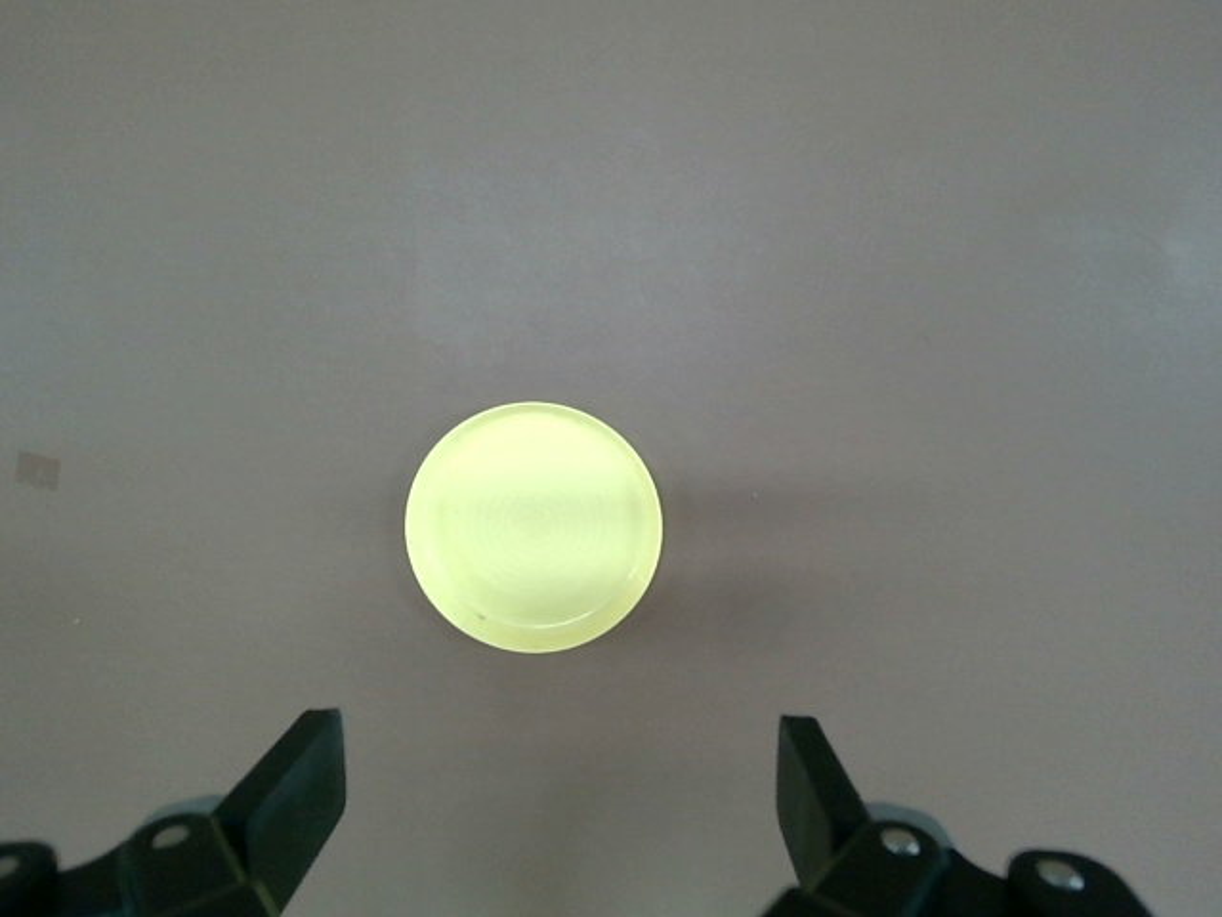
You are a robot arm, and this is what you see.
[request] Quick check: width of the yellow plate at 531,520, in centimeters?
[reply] Around 18.6 cm, I'd say.
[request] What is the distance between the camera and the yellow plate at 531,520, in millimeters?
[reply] 550 mm from the camera.
